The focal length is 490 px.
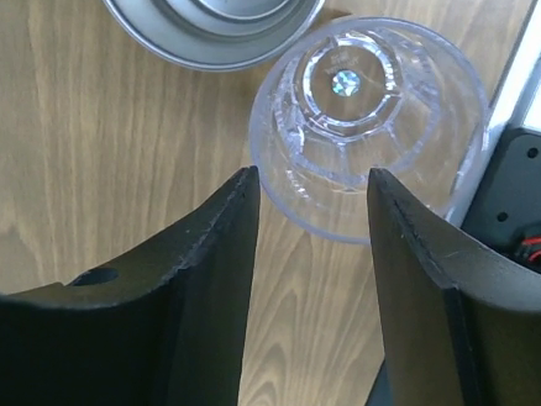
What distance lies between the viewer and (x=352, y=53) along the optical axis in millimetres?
241

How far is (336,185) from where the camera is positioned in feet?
0.85

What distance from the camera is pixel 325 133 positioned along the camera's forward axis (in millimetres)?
256

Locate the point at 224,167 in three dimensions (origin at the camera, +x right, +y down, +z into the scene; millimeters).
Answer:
(-25, -20, 269)

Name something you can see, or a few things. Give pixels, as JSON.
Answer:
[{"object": "clear glass", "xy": [362, 125]}]

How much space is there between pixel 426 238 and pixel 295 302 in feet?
0.67

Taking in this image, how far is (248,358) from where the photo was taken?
296mm

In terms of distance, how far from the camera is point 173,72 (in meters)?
0.26

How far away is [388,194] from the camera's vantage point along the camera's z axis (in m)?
0.12

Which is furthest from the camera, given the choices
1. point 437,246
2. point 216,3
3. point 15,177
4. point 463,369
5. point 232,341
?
point 15,177

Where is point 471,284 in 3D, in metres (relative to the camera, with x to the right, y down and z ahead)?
(0.029, 0.012, 0.068)

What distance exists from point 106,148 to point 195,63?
0.11 metres

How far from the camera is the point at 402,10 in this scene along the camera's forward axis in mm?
242

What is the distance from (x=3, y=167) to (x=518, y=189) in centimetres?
28.3

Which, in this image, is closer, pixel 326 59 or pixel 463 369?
pixel 463 369

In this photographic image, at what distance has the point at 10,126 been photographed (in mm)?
269

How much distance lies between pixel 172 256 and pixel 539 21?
0.24 meters

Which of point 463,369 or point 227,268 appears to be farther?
point 227,268
